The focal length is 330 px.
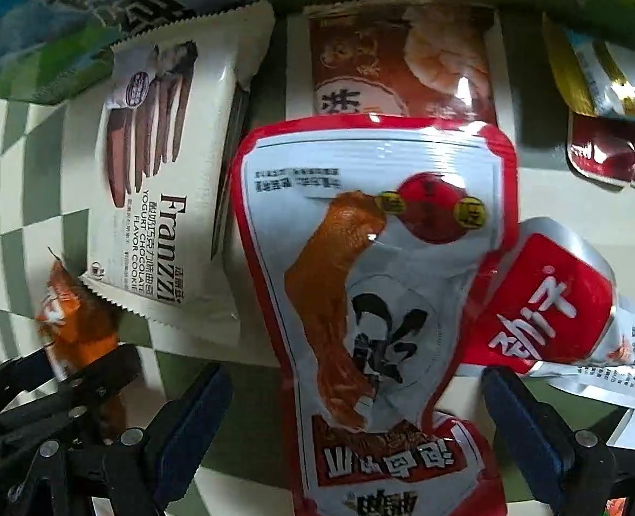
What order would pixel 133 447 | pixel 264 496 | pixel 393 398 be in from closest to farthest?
pixel 133 447
pixel 393 398
pixel 264 496

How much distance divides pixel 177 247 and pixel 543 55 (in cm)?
13.4

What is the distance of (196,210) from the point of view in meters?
0.103

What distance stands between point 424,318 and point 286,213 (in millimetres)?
47

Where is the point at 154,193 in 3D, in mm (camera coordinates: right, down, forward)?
(-59, -23, 108)

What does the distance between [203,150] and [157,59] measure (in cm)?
5.0

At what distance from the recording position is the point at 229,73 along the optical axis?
0.313 ft

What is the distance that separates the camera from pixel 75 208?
4.84 inches

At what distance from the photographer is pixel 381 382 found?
0.093 m

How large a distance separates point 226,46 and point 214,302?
87 millimetres

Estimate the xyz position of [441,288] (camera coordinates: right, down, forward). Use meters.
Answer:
(0.033, 0.008, 0.084)

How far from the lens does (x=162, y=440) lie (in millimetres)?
70

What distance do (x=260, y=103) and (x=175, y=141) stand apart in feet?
0.107

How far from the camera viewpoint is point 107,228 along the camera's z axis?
11.9 centimetres

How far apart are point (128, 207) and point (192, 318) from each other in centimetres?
5.0

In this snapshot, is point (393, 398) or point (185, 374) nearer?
point (393, 398)

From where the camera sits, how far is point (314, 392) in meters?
0.099

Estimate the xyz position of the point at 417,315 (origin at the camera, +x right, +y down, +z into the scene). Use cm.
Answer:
(2.7, 1.6, 8.7)

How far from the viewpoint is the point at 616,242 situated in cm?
6.9

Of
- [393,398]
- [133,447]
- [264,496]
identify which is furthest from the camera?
[264,496]

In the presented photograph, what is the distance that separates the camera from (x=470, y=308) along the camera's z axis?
0.271 ft

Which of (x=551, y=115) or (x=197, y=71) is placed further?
(x=197, y=71)
